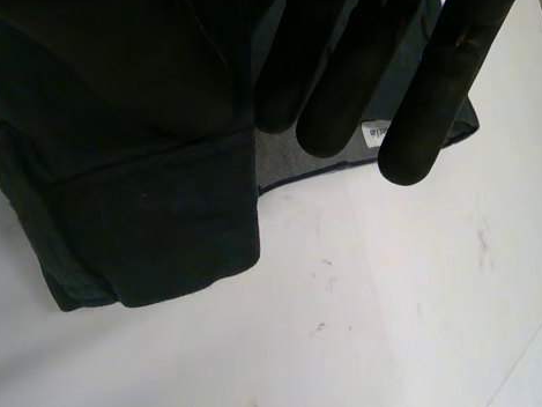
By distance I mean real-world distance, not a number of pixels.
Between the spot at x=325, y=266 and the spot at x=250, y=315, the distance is 5.8 centimeters.
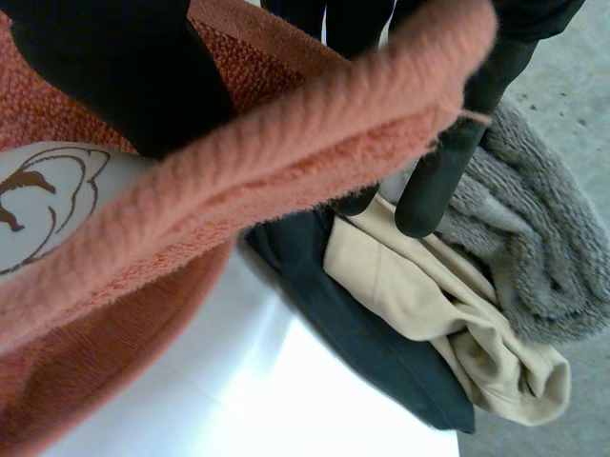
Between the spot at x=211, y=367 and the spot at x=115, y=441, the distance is 5.4 centimeters.
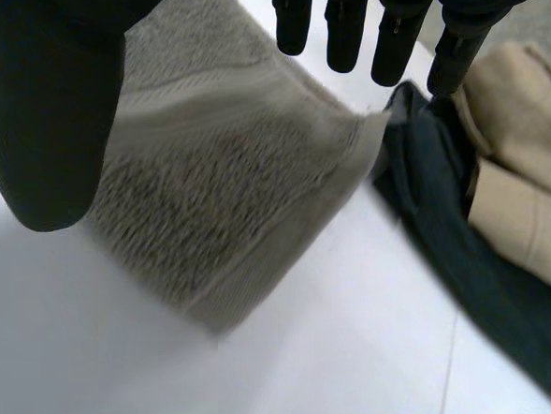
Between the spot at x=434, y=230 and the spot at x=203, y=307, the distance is 14.9 centimeters.
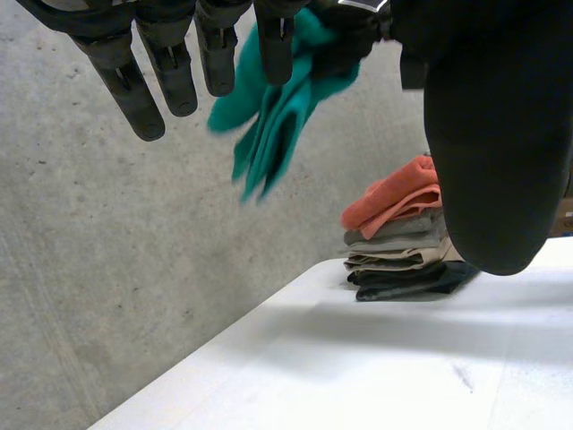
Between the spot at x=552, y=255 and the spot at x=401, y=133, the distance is 107.1 centimeters.
